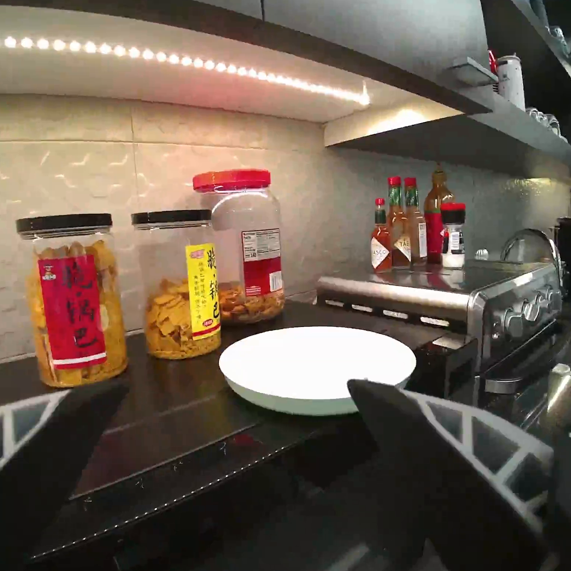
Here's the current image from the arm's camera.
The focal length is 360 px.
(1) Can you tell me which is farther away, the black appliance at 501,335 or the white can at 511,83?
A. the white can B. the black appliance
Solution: A.
